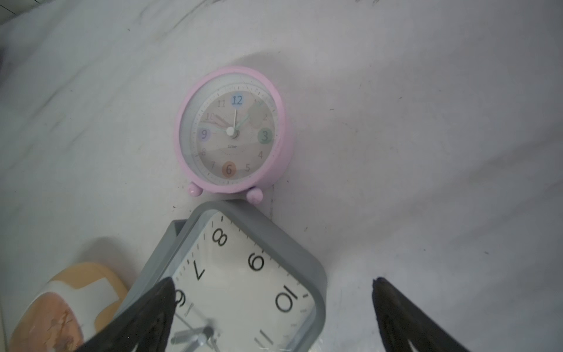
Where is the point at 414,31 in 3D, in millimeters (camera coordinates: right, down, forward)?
(103, -99, 144)

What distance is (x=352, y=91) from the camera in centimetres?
15.0

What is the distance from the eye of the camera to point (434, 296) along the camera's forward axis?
0.410ft

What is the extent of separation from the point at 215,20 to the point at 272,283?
216 mm

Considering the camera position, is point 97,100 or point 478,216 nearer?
point 478,216

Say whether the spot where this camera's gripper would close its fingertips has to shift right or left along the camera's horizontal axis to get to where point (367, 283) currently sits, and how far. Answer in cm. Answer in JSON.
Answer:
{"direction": "right", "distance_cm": 6.3}

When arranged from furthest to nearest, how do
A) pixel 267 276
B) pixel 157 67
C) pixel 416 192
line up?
pixel 157 67
pixel 416 192
pixel 267 276

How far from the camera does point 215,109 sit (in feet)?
0.48

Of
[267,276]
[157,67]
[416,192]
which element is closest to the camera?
[267,276]

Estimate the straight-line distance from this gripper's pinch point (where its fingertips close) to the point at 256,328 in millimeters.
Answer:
34

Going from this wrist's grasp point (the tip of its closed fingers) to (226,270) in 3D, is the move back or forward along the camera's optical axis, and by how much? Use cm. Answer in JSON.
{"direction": "forward", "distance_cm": 2.3}

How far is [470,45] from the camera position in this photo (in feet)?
0.44

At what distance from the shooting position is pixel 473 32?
13.6 cm

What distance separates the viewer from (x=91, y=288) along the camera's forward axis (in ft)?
0.51

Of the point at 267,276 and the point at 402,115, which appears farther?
the point at 402,115

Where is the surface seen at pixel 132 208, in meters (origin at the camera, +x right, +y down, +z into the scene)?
(-0.136, 0.029, 0.188)

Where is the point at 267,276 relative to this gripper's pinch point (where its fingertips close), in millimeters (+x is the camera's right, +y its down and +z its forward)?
(-4, 3, 16)

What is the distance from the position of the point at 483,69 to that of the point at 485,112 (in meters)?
0.03

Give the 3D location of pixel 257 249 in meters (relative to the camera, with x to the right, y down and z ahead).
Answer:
(-0.010, 0.040, 0.114)

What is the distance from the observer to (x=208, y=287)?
0.12 m

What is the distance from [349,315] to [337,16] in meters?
0.21

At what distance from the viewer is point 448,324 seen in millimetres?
122

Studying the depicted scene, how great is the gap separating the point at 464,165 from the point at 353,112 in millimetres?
78

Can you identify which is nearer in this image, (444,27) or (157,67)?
(444,27)

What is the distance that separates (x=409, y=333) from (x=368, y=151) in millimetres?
102

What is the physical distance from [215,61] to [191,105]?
2.52 inches

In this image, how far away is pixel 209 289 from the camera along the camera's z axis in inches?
4.71
